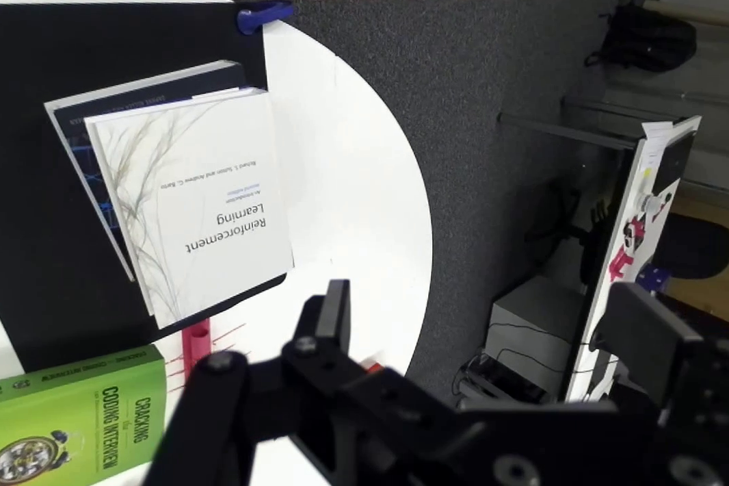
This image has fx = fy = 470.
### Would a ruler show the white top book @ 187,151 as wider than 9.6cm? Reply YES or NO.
YES

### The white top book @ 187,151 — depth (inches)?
19.0in

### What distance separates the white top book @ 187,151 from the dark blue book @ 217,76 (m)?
0.126m

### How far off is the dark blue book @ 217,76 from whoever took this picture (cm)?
55.6cm

